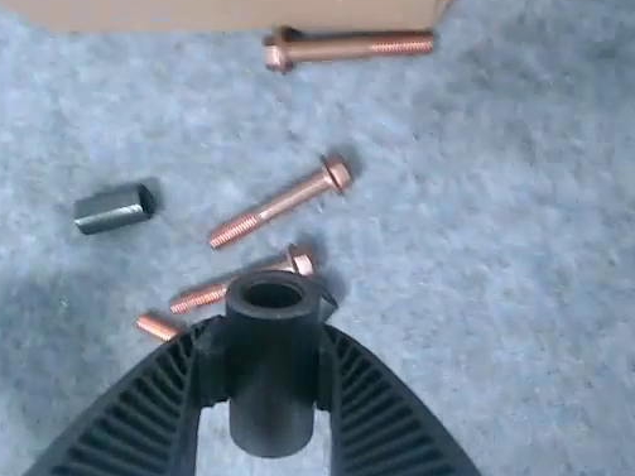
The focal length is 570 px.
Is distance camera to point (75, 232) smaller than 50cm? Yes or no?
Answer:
Yes.
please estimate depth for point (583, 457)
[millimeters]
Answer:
Roughly 258mm.
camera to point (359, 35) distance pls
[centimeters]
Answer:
Roughly 25.3cm.
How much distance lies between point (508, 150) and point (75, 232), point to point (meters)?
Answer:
Roughly 0.212m.
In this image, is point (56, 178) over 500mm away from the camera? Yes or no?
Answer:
No.
